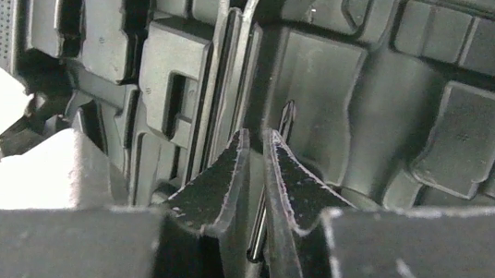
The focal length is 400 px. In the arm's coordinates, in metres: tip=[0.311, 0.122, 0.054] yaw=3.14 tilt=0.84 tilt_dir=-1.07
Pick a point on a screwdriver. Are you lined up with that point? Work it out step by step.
Screwdriver: at (288, 116)
Spot straight below the gripper: (303, 114)
Offset right in the image ≈ 0.006 m (measured in the arm's xy plane; from this camera angle, the point appears left of the landing spot)
Offset up in the image ≈ 0.005 m
Image right, in the arm's axes = (cos(yaw), sin(yaw)) = (cos(3.14), sin(3.14)) = (-1.000, 0.002)
Image up, in the arm's axes = (-sin(yaw), cos(yaw)) = (-0.002, -1.000)
Move = offset right × image right + offset up × image up = 0.006 × (-1.000, 0.002) + 0.005 × (-0.002, -1.000) = (-0.006, -0.005) m
Goal = tip + move = (0.311, 0.122) + (-0.006, -0.005) = (0.305, 0.117) m
Distance to move = √((-0.006)² + (-0.005)²) = 0.008 m
Lined up (within 0.02 m)? 0.008 < 0.02, so yes
